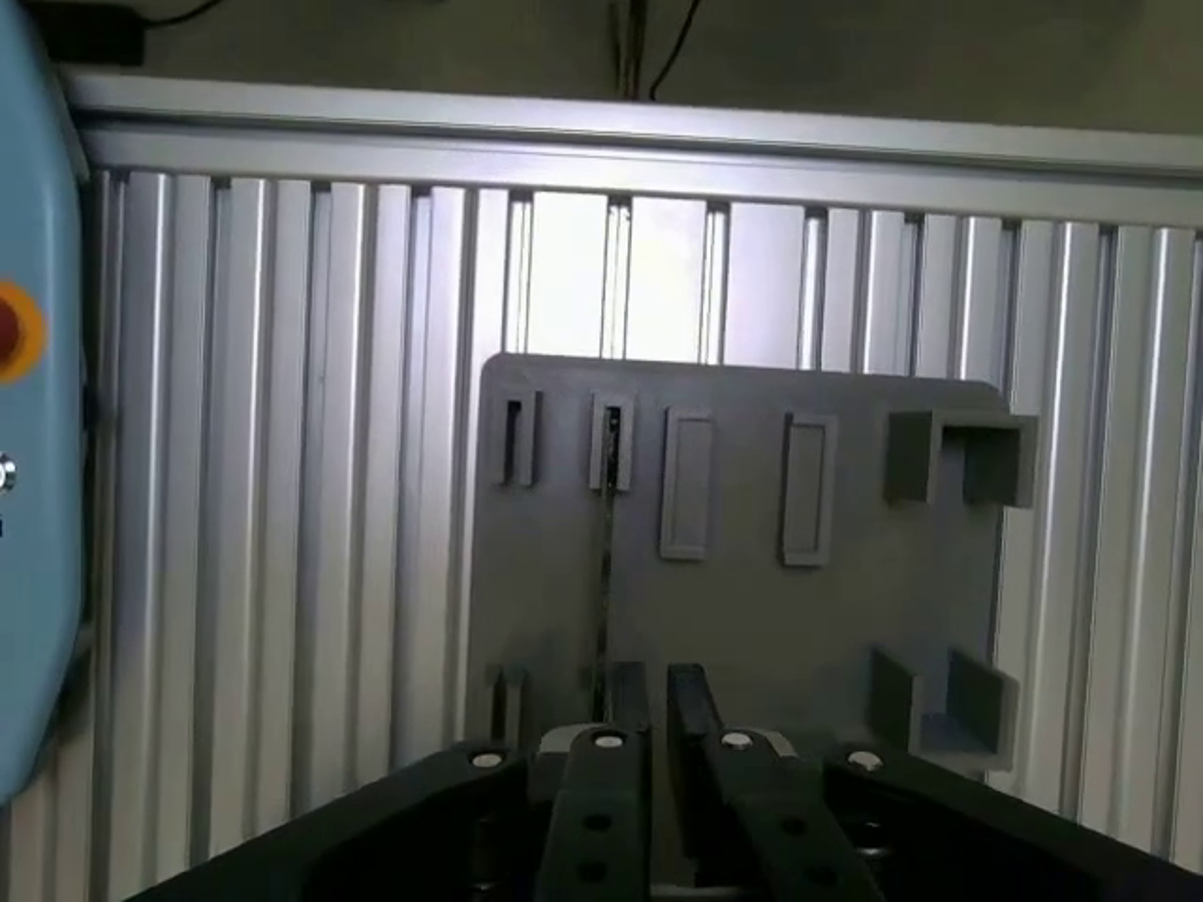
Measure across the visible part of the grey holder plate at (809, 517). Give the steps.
True span: about 20.9 cm
Edge pixels: (473, 543), (995, 577)
Span in the image = sqrt((995 - 473)^2 + (577 - 543)^2) = 523 px
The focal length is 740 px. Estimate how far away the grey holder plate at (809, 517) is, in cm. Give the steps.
Distance = focal length * true span / span in the image = 740 * 20.9 / 523 = 29.6 cm
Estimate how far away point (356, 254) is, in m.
0.29
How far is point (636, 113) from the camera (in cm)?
29.3
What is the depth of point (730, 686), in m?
0.29
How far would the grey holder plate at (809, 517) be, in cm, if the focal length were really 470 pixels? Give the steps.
Distance = focal length * true span / span in the image = 470 * 20.9 / 523 = 18.8 cm
